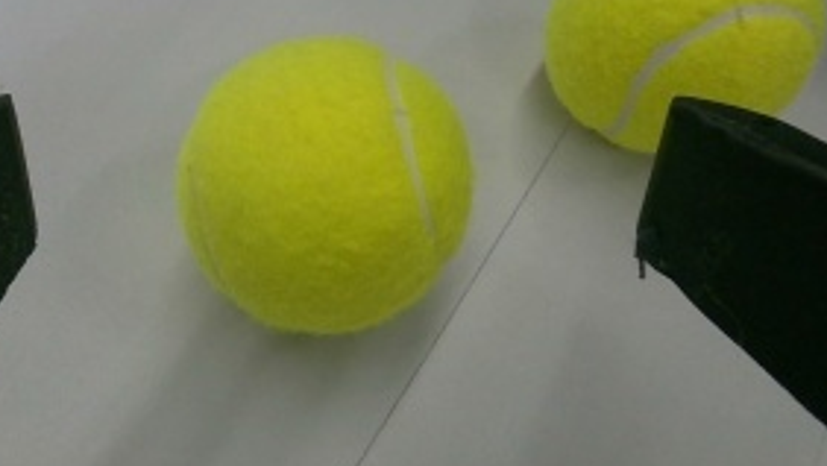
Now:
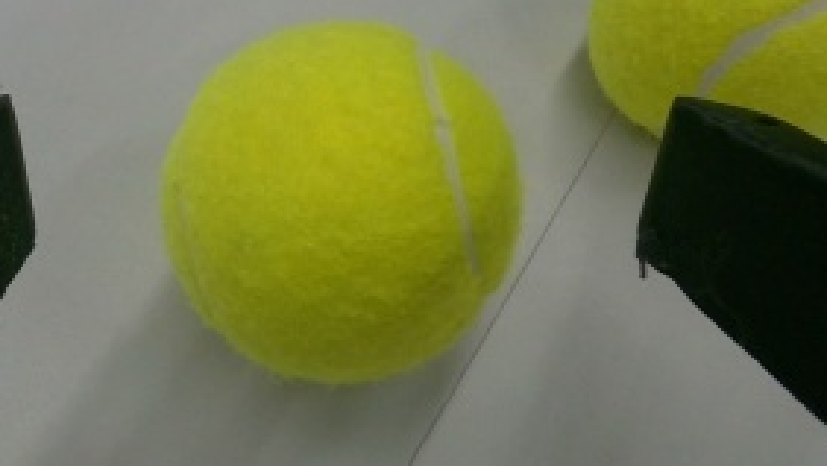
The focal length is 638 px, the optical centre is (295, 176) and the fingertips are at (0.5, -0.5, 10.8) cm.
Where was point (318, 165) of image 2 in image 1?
[301, 144]
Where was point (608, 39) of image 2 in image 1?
[557, 53]
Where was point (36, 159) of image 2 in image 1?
[68, 161]
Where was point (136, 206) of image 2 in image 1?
[154, 199]
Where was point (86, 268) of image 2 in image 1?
[112, 251]
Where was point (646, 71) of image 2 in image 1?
[587, 79]
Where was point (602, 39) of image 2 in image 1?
[552, 53]
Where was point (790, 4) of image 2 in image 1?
[695, 20]
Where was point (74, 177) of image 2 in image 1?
[101, 175]
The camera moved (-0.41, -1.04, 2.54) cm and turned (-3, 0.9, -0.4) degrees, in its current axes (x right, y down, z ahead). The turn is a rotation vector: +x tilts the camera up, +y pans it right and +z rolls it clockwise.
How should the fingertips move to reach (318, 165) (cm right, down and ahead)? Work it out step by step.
Match in image 1: (301, 144)
Lens distortion: small
Corrected for the turn = (301, 144) rotated by (3, -0.9, 0.4) degrees = (291, 110)
Parallax in y = 110 - 165 = -55 px
Pixels from centre = 110 - 176 = -66 px
Depth = (focal length · move down - pixels from centre · move ahead) / parallax = (638 · (-1.04) - (-66) · 2.54) / (-55) = (-663.52 - (-167.64)) / (-55) = -495.88 / (-55) = 9.0 cm
Right of the camera = (x - centre x) · depth / focal length = (318 - 295) · 9.0 / 638 = 0.3 cm
Down from the camera = (y - centre y) · depth / focal length = (165 - 176) · 9.0 / 638 = -0.2 cm
From the fingertips = (right, down, depth) - fingertips = (0.3, -0.2, 9.0) - (0.5, -0.5, 10.8) = (-0.2, 0.3, -1.8) cm
Between the fingers? yes
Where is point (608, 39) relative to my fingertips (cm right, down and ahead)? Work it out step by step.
Match in image 1: (557, 53)
Lens distortion: small
Corrected for the turn = (557, 53) rotated by (3, -0.9, 0.4) degrees = (549, 21)
Parallax in x = 549 - 608 = -59 px
Pixels from centre = 549 - 295 = 254 px
Depth = (focal length · move right - pixels from centre · move ahead) / parallax = (638 · (-0.41) - 254 · 2.54) / (-59) = (-261.58 - 645.16) / (-59) = -906.74 / (-59) = 15.4 cm
Right of the camera = (x - centre x) · depth / focal length = (608 - 295) · 15.4 / 638 = 7.6 cm
Down from the camera = (y - centre y) · depth / focal length = (39 - 176) · 15.4 / 638 = -3.3 cm
From the fingertips = (right, down, depth) - fingertips = (7.6, -3.3, 15.4) - (0.5, -0.5, 10.8) = (7.1, -2.8, 4.6) cm
Between the fingers? no
